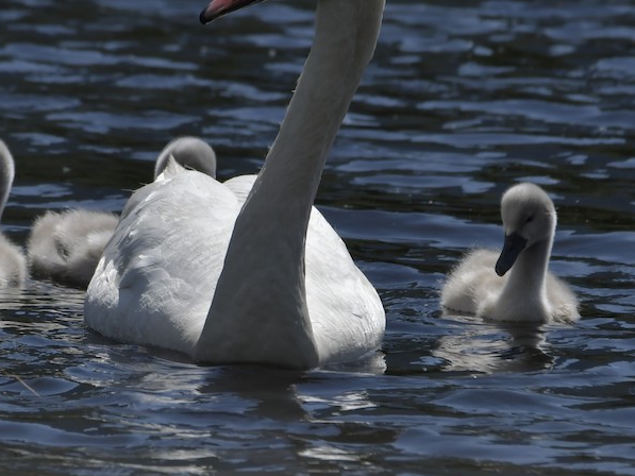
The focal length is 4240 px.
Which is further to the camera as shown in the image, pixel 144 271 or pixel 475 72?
pixel 475 72

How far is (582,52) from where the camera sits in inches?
1279

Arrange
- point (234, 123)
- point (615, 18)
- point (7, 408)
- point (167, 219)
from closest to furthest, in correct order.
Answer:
point (7, 408) < point (167, 219) < point (234, 123) < point (615, 18)

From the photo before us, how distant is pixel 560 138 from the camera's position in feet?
91.2

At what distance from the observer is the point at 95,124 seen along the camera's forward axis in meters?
28.0

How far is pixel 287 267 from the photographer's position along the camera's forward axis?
17.9 metres

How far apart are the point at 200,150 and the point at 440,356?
4.34 m

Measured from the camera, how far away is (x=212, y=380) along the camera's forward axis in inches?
702

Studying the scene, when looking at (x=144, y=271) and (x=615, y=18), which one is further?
(x=615, y=18)

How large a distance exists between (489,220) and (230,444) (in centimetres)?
845

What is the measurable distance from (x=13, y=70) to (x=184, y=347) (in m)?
12.0

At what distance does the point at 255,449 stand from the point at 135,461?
23.5 inches

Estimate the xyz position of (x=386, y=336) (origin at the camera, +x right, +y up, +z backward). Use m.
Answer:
(0.33, -0.47, -20.27)

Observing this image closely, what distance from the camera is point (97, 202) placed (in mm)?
24957

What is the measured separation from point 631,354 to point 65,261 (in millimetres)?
4301

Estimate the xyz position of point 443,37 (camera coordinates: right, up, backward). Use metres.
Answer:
(0.99, 1.57, -33.34)

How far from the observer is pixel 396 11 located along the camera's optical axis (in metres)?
35.2

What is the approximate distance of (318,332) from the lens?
60.7 ft

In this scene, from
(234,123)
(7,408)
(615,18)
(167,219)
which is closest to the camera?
(7,408)

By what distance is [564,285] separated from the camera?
21.4 meters

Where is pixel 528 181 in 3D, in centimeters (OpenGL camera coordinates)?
(129, 35, -2600)

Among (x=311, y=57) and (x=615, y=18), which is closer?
(x=311, y=57)

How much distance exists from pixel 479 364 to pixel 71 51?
12996 millimetres
